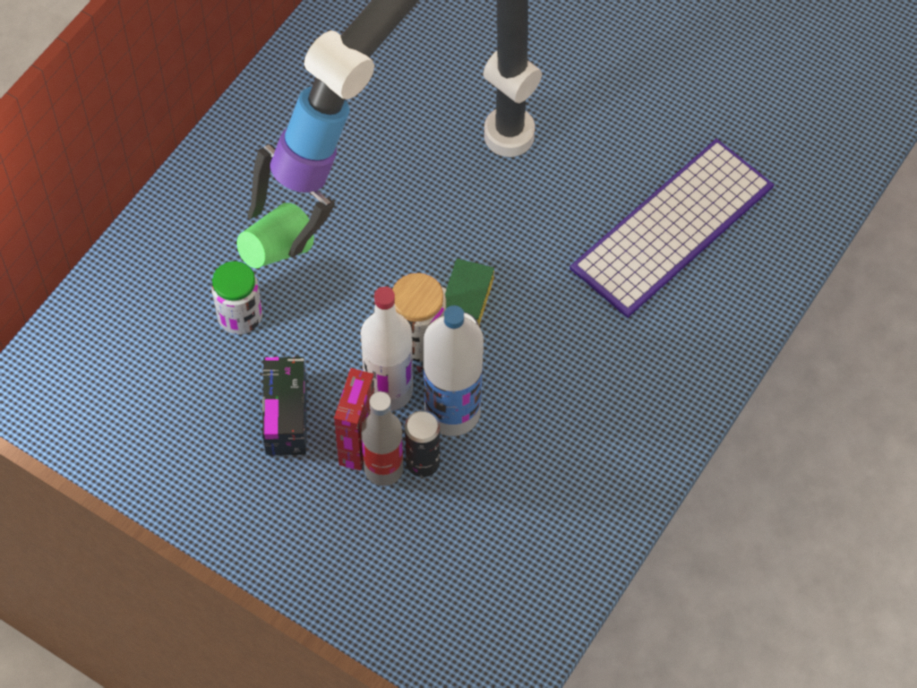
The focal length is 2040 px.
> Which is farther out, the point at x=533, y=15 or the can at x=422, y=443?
the point at x=533, y=15
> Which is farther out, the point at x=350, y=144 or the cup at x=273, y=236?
the point at x=350, y=144
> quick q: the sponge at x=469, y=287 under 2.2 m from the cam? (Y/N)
N
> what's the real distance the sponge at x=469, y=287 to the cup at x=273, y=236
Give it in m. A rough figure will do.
0.4 m
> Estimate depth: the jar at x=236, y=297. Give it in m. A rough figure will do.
3.2 m
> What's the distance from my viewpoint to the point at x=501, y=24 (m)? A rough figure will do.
3.2 m
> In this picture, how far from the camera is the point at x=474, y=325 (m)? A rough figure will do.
3.0 m
